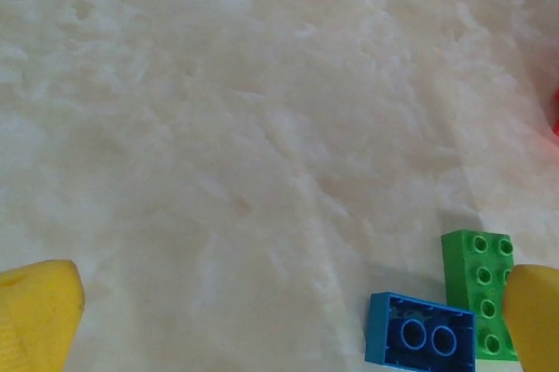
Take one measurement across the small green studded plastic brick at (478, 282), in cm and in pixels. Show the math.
Physical size ~ 6.1 cm
Opposite edges: (476, 231), (481, 358)
Apparent size = sqrt((481 - 476)**2 + (358 - 231)**2) = 127 px
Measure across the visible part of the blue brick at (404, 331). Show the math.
Physical size ~ 5.1 cm
Opposite edges: (367, 324), (474, 346)
Apparent size = sqrt((474 - 367)**2 + (346 - 324)**2) = 109 px
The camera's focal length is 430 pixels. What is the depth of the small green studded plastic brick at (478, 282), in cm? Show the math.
Depth = focal length * physical size / apparent size = 430 * 6.1 / 127 = 20.7 cm
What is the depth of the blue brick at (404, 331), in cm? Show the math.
Depth = focal length * physical size / apparent size = 430 * 5.1 / 109 = 20.1 cm
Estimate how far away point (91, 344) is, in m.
0.18
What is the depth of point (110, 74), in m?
0.23
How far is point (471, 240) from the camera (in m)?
0.22
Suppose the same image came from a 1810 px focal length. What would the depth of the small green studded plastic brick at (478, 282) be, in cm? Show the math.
Depth = focal length * physical size / apparent size = 1810 * 6.1 / 127 = 86.9 cm
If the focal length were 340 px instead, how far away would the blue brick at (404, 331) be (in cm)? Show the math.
Depth = focal length * physical size / apparent size = 340 * 5.1 / 109 = 15.9 cm
